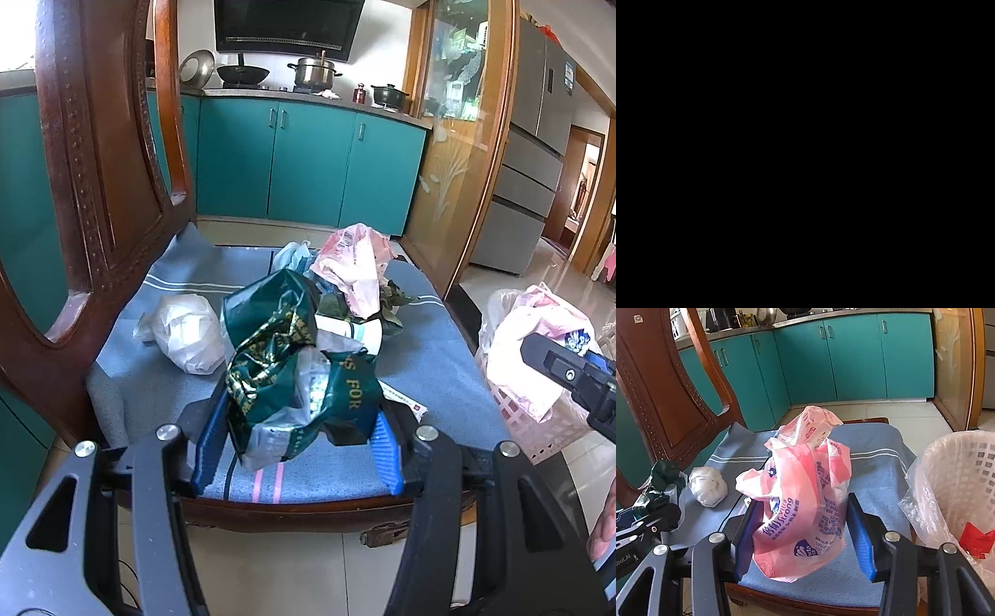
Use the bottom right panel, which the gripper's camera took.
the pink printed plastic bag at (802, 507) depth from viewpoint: 10 cm.
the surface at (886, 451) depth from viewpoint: 35 cm.
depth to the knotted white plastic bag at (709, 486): 32 cm.
